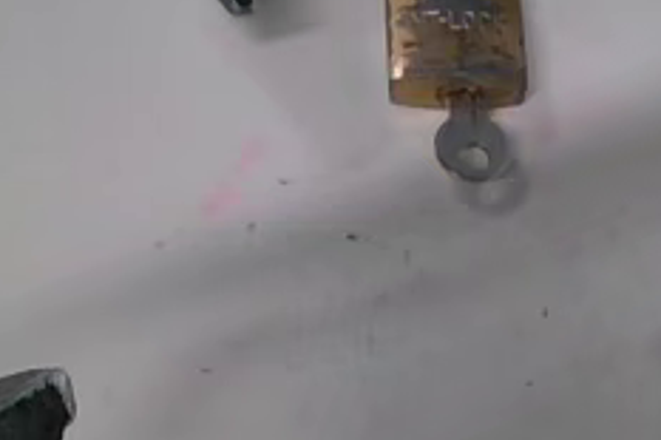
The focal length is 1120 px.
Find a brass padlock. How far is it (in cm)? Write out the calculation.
Position in the image: (455, 15)
Edge pixels: (391, 43), (524, 39)
Apparent span = √((524 − 391)² + (43 − 39)²) = 133 px
True span ≈ 2.3 cm
Distance = focal length × true span / apparent span = 1120 × 2.3 / 133 = 19.4 cm
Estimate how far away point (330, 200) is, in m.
0.182
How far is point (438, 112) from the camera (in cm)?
19.0
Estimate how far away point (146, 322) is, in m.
0.173
